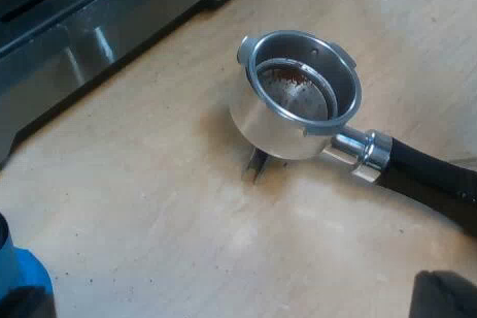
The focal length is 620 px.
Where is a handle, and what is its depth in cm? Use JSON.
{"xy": [470, 196], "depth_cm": 32.6}
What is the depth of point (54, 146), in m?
0.332
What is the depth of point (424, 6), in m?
0.453
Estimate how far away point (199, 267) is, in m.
0.308
